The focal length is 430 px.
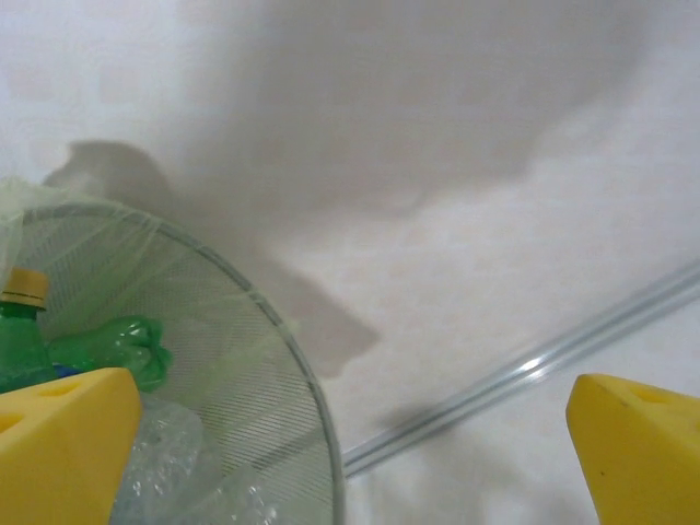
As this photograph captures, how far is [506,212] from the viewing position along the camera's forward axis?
41.0 centimetres

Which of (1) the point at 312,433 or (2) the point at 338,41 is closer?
(2) the point at 338,41

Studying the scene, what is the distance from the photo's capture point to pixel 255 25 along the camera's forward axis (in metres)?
0.251

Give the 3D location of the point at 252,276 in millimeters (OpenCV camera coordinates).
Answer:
(-89, 14, 396)

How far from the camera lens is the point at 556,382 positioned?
2.087 feet

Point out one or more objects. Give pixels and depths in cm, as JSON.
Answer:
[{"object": "green bottle", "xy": [115, 347], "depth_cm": 31.4}]

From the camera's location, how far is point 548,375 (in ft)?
2.095

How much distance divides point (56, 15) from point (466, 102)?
25.9 centimetres

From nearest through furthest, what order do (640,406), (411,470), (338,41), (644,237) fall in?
(640,406)
(338,41)
(644,237)
(411,470)

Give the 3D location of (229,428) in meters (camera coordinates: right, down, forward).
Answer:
(-0.101, 0.141, 0.359)

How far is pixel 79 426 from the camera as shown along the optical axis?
0.077 meters

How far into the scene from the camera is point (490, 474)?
24.73 inches

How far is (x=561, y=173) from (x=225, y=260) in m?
0.306

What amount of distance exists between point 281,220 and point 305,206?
0.024 meters

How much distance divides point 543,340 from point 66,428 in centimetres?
65.2

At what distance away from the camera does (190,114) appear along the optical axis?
279 millimetres

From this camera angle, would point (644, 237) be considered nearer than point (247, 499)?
No

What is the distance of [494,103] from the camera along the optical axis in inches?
12.64
